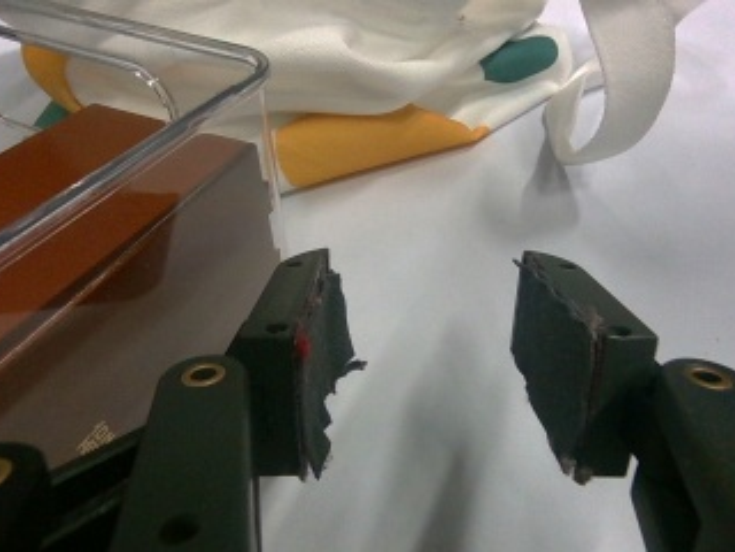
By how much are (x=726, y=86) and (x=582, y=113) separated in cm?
9.8

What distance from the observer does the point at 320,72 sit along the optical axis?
0.539 feet

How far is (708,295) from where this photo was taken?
16.4cm

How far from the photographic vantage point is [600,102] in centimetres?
25.2

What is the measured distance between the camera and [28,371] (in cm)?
7.7

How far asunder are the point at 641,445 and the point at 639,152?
0.625ft

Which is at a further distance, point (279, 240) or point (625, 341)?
point (279, 240)

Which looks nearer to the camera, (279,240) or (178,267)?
(178,267)

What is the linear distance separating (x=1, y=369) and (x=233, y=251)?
52 millimetres

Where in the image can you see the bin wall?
(125, 173)

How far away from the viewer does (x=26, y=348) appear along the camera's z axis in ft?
0.248

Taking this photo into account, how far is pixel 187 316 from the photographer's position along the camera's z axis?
4.22 inches

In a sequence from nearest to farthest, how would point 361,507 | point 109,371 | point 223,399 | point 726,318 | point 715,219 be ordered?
point 223,399, point 109,371, point 361,507, point 726,318, point 715,219

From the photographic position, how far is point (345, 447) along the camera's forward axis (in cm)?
12.7

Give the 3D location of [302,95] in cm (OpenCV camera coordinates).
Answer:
(-2.2, -6.2, 17.2)

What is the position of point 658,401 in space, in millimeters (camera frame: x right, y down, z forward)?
(40, 17, 67)

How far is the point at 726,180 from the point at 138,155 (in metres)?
0.232

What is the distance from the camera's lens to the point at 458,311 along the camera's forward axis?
0.158 metres
